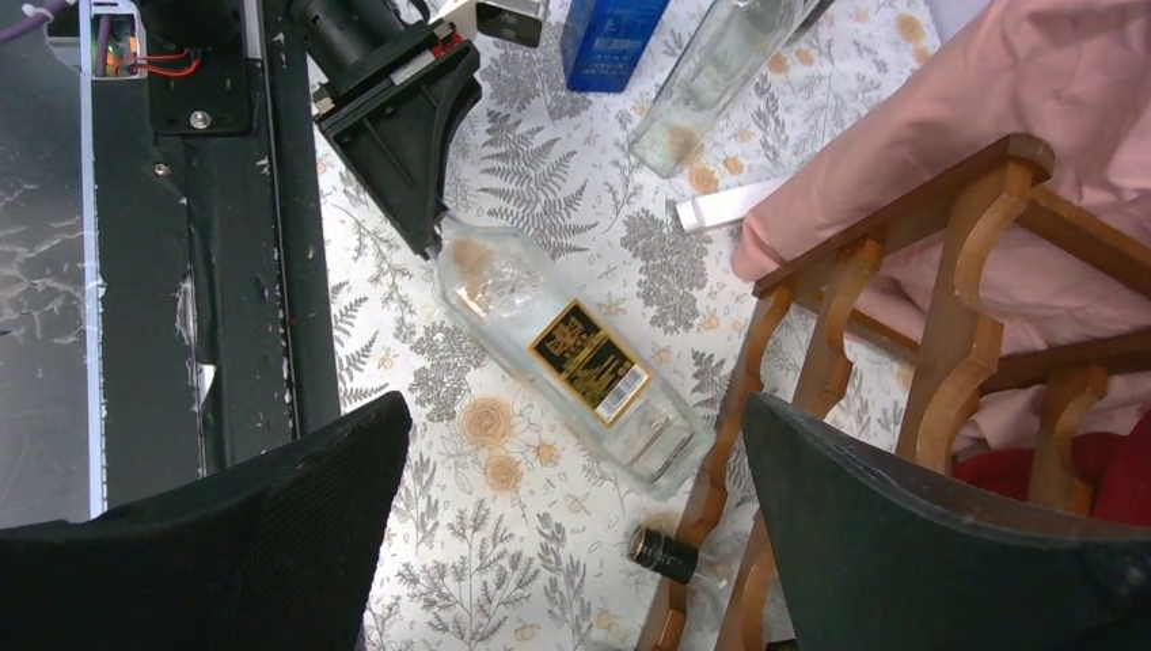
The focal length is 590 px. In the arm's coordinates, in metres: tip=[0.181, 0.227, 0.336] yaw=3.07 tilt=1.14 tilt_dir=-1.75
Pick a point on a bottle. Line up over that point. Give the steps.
Bottle: at (513, 304)
Where the gripper would land: (485, 457)
Error right in the picture ≈ 0.004 m
Error up in the picture ≈ 0.085 m
Picture right, in the arm's axes = (cos(yaw), sin(yaw)) = (cos(3.07), sin(3.07)) = (-0.997, 0.072)
Picture up, in the arm's axes = (-sin(yaw), cos(yaw)) = (-0.072, -0.997)
Move = error right × picture right + error up × picture up = 0.004 × (-0.997, 0.072) + 0.085 × (-0.072, -0.997) = (-0.010, -0.084) m
Target = tip + move = (0.181, 0.227) + (-0.010, -0.084) = (0.171, 0.143) m
Distance to move = √((-0.010)² + (-0.084)²) = 0.085 m
Lined up before moving (within 0.02 m)? 0.085 ≥ 0.02, so no
